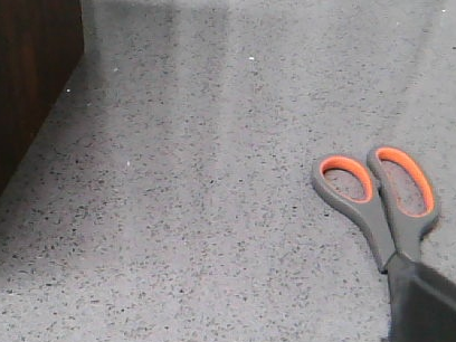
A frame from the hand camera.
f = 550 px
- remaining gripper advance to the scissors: 19.2 cm
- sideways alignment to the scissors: right 12.2 cm
